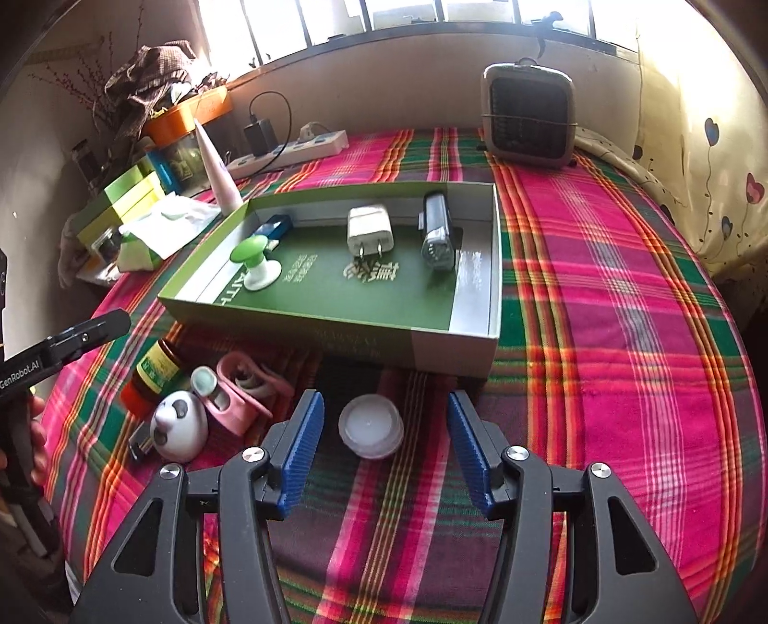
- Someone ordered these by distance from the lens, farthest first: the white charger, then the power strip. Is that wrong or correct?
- wrong
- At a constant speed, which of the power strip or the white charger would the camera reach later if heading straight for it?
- the power strip
